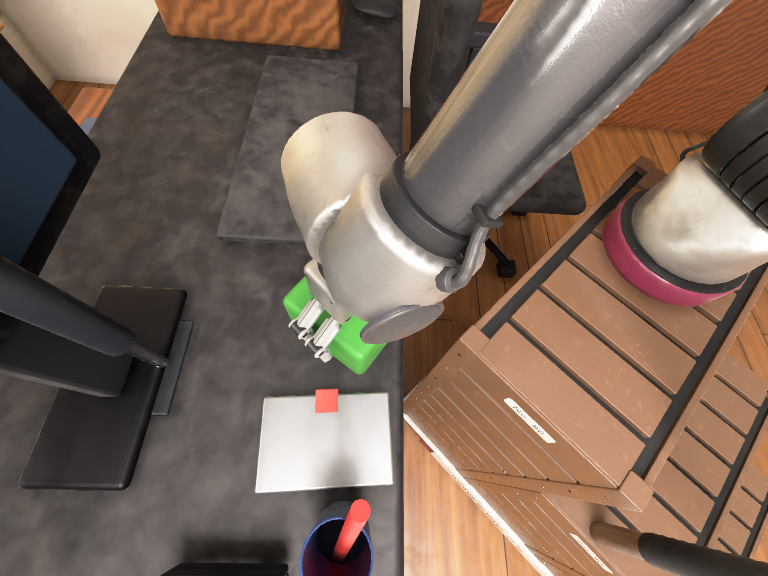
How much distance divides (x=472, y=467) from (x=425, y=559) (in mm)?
439

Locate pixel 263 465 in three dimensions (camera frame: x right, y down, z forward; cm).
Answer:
(-15.8, 23.2, 45.1)

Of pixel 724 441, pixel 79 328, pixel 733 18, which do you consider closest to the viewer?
pixel 79 328

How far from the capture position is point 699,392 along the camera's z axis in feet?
1.410

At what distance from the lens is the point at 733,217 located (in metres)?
0.387

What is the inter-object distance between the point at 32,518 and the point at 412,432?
0.950 metres

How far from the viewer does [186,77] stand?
0.789 m

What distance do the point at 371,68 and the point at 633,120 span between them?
5.976 ft

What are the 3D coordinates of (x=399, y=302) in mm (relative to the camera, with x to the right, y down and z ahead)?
(8, 8, 180)

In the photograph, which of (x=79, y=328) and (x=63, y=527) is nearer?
(x=79, y=328)

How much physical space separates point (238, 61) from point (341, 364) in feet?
2.557

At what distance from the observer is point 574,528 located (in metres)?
0.557

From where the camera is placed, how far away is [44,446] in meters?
0.436

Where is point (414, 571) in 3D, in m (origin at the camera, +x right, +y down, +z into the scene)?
(0.090, 0.835, 1.015)

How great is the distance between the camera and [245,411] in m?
0.489

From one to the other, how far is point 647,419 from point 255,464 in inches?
19.43

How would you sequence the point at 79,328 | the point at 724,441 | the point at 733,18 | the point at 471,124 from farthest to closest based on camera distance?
the point at 733,18, the point at 724,441, the point at 79,328, the point at 471,124

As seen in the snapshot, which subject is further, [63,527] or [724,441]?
[724,441]

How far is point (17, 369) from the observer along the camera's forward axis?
326 mm

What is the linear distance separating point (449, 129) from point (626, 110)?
2338mm

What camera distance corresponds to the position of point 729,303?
1.596 ft

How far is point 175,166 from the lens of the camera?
0.674 meters

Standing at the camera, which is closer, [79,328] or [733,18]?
[79,328]
